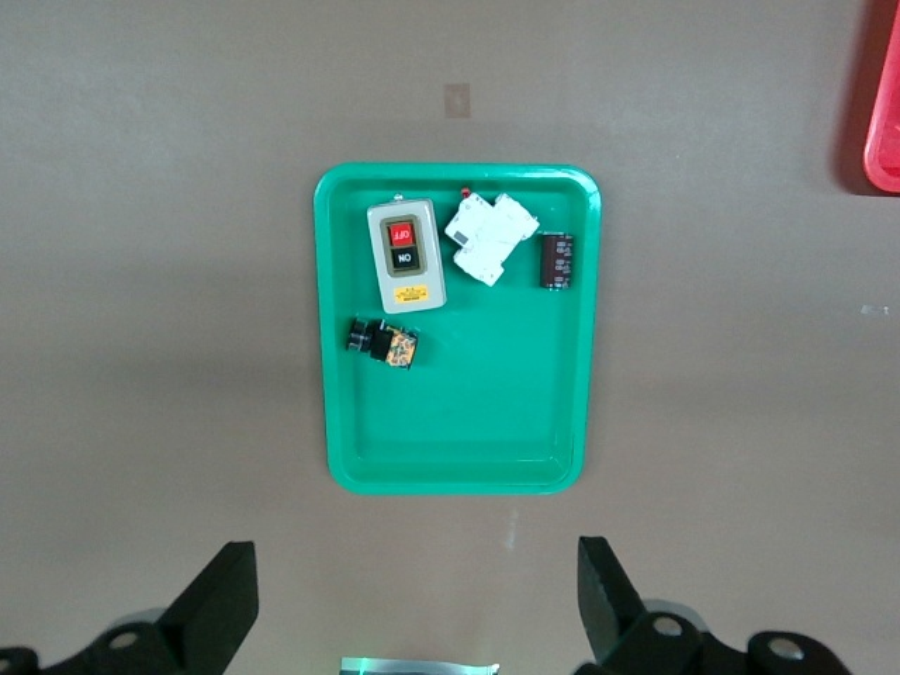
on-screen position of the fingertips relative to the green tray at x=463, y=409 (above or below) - Below
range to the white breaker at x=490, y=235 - 49.8 cm
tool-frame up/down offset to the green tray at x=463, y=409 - Down 4.4 cm
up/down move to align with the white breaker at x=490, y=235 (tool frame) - Up 13.1 cm
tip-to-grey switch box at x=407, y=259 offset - Left 3.2 cm, then up 10.8 cm, then forward 33.1 cm
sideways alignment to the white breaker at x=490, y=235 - Right 4.2 cm
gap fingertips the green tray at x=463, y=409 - 41.4 cm
